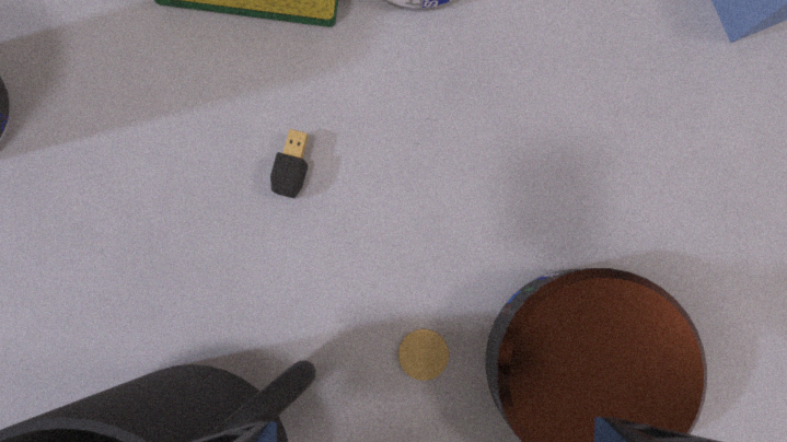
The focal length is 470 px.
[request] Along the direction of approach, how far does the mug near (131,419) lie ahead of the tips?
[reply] 13 mm
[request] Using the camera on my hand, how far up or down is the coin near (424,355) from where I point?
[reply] up by 1 mm
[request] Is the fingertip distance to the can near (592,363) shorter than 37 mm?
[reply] no
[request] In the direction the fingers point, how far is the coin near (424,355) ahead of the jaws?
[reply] 86 mm
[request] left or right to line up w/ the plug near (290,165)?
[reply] left
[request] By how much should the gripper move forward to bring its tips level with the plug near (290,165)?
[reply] 84 mm
